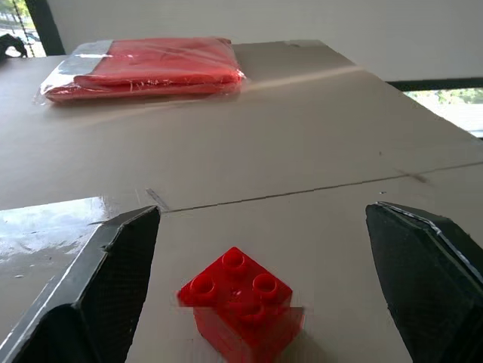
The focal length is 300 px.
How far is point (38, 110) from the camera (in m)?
0.340
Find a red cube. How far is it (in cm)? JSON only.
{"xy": [245, 317], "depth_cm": 10.8}
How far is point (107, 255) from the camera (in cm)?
6.6
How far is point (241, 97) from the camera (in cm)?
36.7
